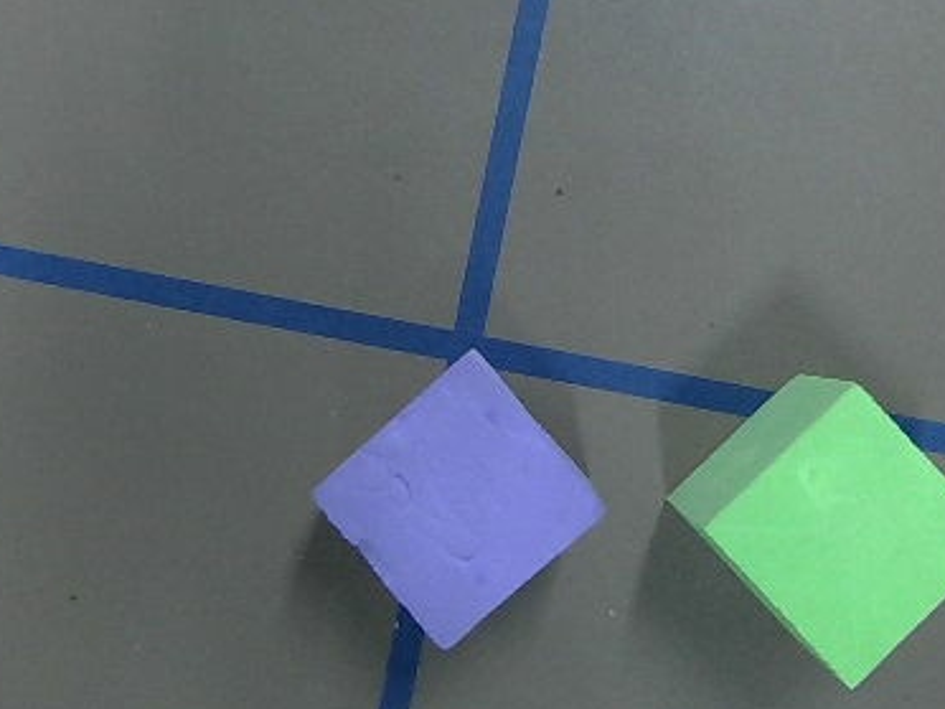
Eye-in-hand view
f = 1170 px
Is the purple cube at column 458, row 501 slimmer than 5 inches? Return a boolean.
true
Is the green cube at column 842, row 527 less broad than 2 inches? Return a boolean.
false
Locate the green cube at column 842, row 527 first; is the purple cube at column 458, row 501 on its left or right side in the image?
left
